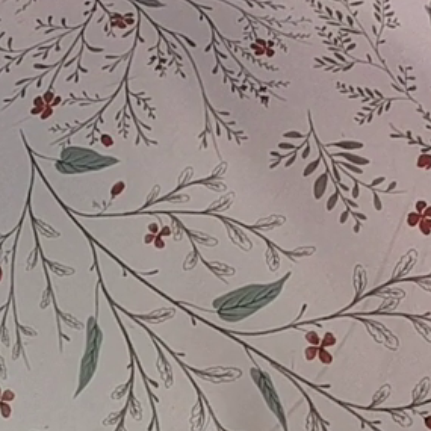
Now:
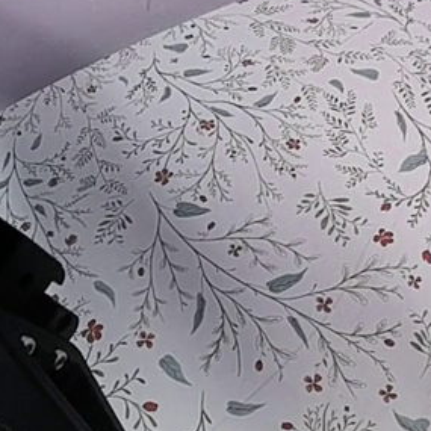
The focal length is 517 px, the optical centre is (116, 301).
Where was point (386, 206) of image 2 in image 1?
[426, 159]
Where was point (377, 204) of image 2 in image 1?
[411, 155]
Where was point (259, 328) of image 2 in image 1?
[197, 391]
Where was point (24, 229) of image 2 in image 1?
out of view
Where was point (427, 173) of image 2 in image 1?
out of view
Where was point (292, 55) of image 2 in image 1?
out of view
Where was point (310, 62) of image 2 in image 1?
out of view
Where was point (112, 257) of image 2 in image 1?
out of view
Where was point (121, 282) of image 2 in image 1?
out of view
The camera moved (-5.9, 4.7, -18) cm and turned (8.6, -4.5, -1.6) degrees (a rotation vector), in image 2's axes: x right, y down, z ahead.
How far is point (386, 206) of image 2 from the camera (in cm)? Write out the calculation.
In image 1: (426, 159)
Lens distortion: too large to triangulate
Depth by eye ≈ 38.5 cm
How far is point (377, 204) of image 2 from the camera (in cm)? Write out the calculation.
In image 1: (411, 155)
Lens distortion: too large to triangulate
Depth by eye ≈ 38.8 cm
